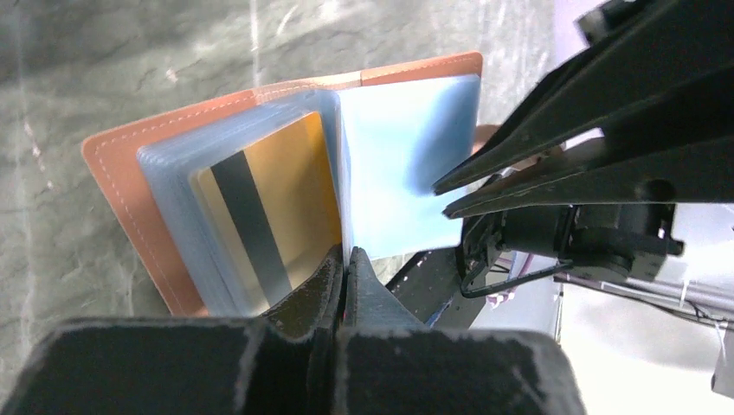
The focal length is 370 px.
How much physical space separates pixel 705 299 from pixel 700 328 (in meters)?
0.317

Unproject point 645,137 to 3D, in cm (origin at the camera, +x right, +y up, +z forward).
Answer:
(8.4, 2.2, 11.2)

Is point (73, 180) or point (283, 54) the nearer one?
point (73, 180)

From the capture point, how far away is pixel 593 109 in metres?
0.113

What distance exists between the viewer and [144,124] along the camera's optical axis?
12.0 cm

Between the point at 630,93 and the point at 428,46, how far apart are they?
18.5 cm

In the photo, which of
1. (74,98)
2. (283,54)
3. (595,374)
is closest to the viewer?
(74,98)

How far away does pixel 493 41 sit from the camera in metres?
0.350

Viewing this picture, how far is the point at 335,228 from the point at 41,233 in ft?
0.330

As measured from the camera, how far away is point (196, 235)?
0.124m

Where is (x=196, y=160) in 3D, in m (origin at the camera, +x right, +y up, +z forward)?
(-0.053, 0.015, 0.116)

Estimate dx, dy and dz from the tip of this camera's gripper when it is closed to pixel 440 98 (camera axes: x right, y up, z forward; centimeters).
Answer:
(3.7, 6.4, 0.6)

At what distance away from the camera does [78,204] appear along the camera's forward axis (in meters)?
0.120

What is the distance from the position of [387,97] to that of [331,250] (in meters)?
0.067

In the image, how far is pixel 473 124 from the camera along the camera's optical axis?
0.163 metres

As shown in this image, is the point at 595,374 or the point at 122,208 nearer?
the point at 122,208

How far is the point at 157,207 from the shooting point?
0.406 ft

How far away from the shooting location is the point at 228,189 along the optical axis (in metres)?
0.123

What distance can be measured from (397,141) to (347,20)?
0.086m

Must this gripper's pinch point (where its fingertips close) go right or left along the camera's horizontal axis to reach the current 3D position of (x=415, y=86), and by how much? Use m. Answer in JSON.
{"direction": "right", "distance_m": 0.026}

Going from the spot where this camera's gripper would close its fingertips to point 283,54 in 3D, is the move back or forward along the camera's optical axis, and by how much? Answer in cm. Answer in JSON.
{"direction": "forward", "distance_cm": 2.4}

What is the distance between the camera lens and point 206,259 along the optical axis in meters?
0.129

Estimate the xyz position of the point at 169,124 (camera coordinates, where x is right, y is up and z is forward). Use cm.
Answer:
(-6.6, 2.9, 12.4)

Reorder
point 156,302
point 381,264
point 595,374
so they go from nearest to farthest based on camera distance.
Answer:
point 156,302 < point 381,264 < point 595,374

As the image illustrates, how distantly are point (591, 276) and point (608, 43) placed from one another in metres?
0.275

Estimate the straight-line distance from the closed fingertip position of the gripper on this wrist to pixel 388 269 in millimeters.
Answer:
119

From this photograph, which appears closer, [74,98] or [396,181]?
[74,98]
